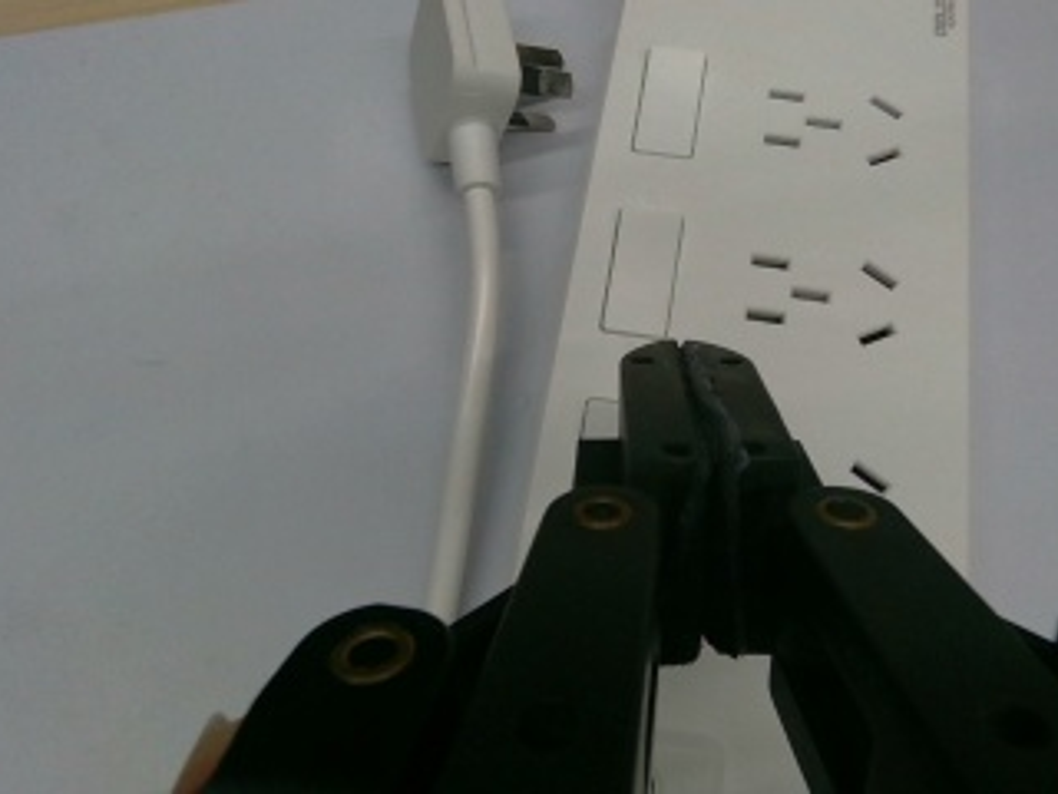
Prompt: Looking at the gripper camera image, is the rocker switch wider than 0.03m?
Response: No

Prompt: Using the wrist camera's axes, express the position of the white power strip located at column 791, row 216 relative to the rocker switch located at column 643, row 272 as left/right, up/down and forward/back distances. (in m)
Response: Right: 0.033m, up: 0.014m, forward: 0.005m

